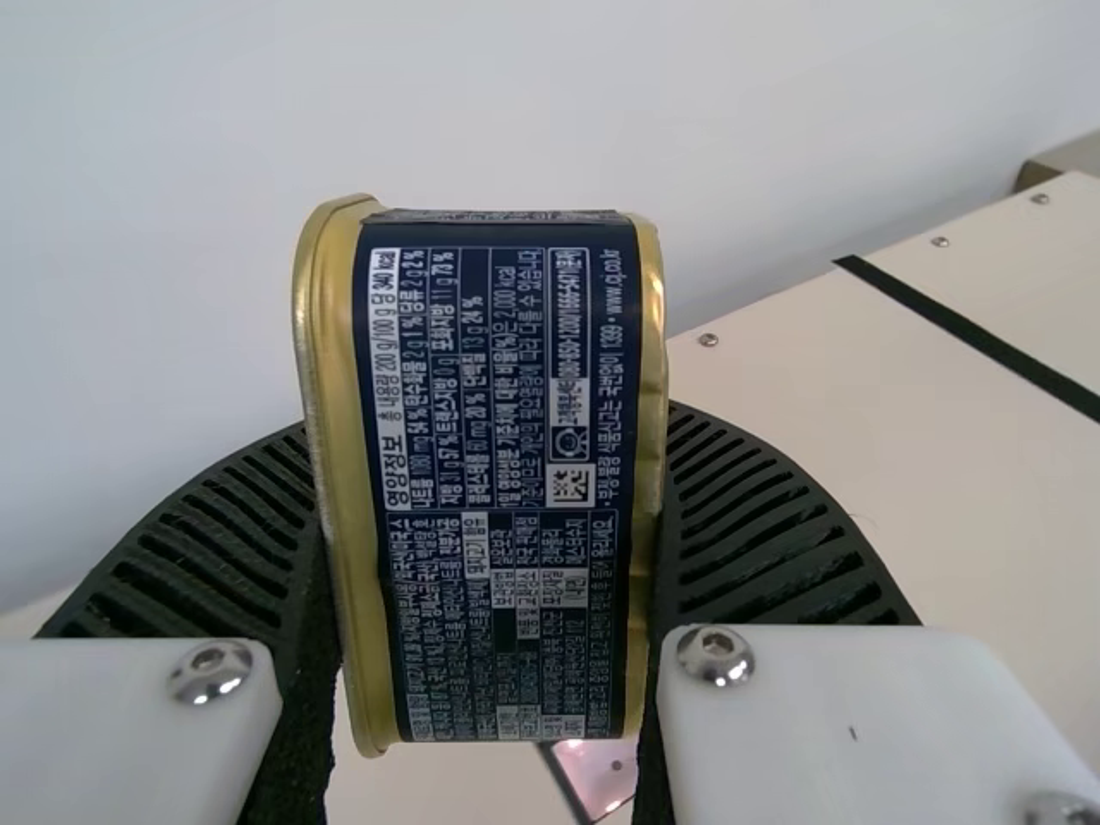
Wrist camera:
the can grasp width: 4.8cm
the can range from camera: 9.5cm
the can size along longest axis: 8.2cm
